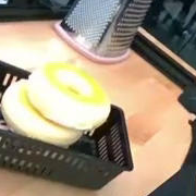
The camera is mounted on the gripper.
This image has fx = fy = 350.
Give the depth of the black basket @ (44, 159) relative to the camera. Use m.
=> 0.360 meters or so.
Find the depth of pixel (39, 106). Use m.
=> Looks like 0.351 meters.
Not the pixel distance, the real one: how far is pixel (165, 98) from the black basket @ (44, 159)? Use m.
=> Roughly 0.383 meters in a straight line.
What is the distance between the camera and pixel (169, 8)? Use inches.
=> Pixel (169, 8) sits about 147.5 inches away.
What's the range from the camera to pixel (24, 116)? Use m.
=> Its depth is about 0.355 meters.
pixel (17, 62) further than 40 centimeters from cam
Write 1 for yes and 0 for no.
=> 1
